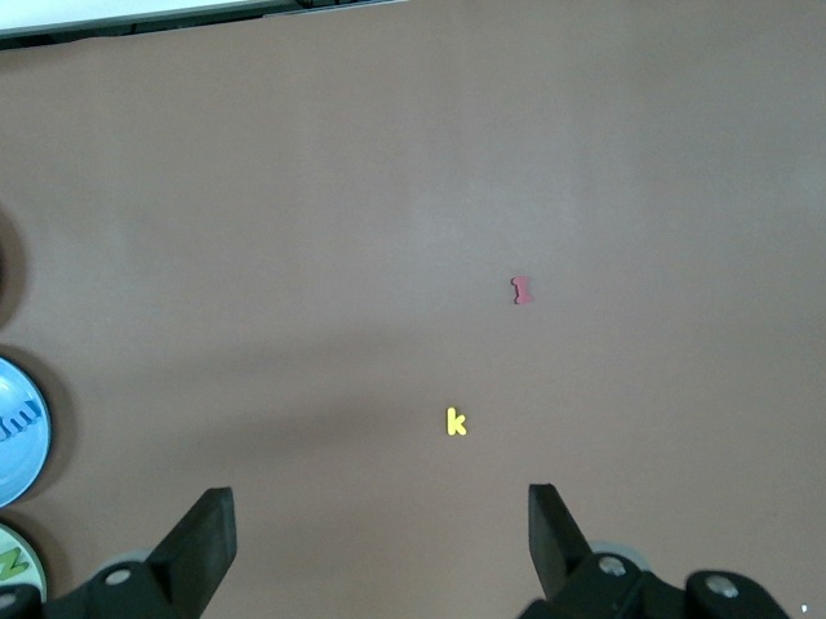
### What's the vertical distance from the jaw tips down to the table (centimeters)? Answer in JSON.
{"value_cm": 43.3}

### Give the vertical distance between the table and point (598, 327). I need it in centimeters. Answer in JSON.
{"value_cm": 0.0}

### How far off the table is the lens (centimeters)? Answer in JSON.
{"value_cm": 59.3}

